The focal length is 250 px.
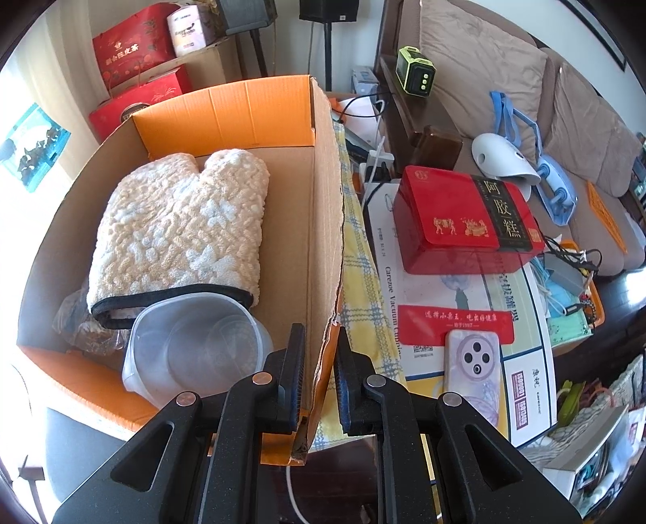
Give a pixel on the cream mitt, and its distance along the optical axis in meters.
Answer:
[182,230], 0.162 meters

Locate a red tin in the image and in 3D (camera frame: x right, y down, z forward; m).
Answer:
(455, 226), at (0.148, -0.044, 0.234)

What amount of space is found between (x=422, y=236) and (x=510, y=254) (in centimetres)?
13.4

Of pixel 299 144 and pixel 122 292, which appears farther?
pixel 299 144

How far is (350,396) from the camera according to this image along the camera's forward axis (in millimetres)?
74

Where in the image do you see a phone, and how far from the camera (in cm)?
(474,362), 22.2 cm

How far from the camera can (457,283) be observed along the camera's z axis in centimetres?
28.3

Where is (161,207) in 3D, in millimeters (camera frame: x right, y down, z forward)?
(-126, -49, 169)

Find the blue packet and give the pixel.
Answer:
(33, 146)

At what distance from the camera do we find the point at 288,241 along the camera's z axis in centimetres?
20.9

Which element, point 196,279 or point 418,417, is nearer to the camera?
point 418,417

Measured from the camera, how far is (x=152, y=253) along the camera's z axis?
0.483 ft

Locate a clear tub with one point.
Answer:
(194,347)

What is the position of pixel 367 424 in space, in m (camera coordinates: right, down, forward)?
(0.016, 0.049, 0.065)

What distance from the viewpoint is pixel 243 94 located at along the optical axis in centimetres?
20.9

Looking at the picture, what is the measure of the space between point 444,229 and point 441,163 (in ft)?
0.696

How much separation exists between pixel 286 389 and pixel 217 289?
0.091 metres

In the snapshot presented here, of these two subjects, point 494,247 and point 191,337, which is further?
point 494,247

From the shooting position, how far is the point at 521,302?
10.46 inches

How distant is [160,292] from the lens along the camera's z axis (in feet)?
0.443

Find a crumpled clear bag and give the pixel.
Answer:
(76, 319)

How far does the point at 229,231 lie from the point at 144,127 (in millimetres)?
222

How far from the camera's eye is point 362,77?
0.666 m
